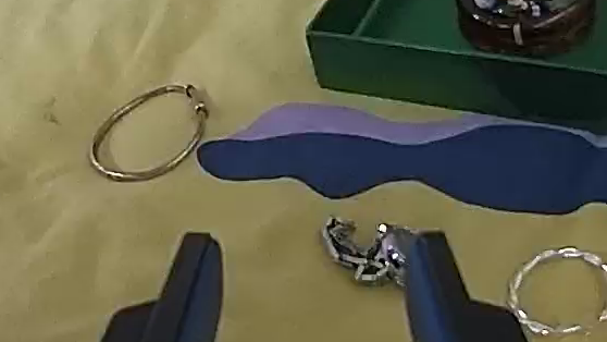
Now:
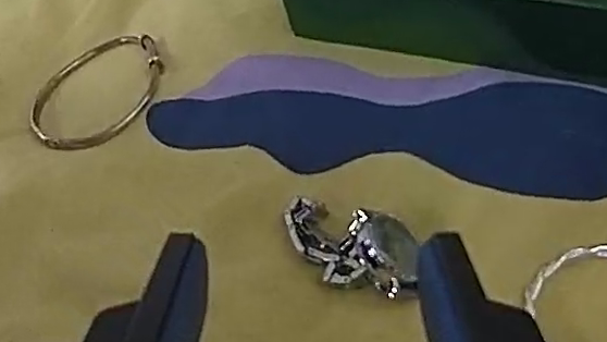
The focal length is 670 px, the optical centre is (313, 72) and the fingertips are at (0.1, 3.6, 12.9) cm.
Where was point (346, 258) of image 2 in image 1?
[373, 261]
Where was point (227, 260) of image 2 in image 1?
[273, 267]
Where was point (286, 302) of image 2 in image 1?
[326, 296]
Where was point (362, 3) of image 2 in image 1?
[376, 62]
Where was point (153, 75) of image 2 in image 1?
[200, 119]
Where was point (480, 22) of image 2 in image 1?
[471, 78]
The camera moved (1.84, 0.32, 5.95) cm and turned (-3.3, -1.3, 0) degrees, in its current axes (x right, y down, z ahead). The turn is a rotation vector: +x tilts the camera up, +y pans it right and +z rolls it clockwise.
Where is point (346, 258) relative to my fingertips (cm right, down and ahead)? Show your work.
In image 1: (373, 261)
Lens distortion: small
Without the rotation = (373, 261) rotated by (3.3, 1.3, 0) degrees = (387, 220)
Shift in x = 387 - 346 = 41 px
Pixels from centre = 387 - 313 = 74 px
Depth = (focal length · move right - pixels from centre · move ahead) / shift = (670 · 1.84 - 74 · 5.95) / 41 = (1232.8 - 440.3) / 41 = 792.5 / 41 = 19.3 cm
Right of the camera ≈ 1.0 cm
Down from the camera ≈ 5.5 cm
Offset = (right, down, depth) - fingertips = (1.0, 5.5, 19.3) - (0.1, 3.6, 12.9) = (0.9, 1.9, 6.4) cm
Between the fingers? no
